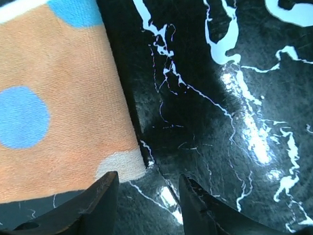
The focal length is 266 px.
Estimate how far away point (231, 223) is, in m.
0.08
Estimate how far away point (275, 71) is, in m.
0.16
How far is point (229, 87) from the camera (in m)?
0.17
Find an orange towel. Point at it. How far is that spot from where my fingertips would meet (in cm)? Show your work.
Where the fingertips would meet: pixel (148, 182), depth ~ 14.9 cm
Orange towel: pixel (34, 119), depth ~ 17.6 cm
Ahead = object depth - fingertip depth = 17.6 - 14.9 = 2.7 cm
Right of the fingertips ~ -7.6 cm
Down from the fingertips ~ -3.8 cm
Total distance = sqrt(ahead**2 + right**2 + down**2) = sqrt(2.7**2 + (-7.6)**2 + (-3.8)**2) = 8.9 cm
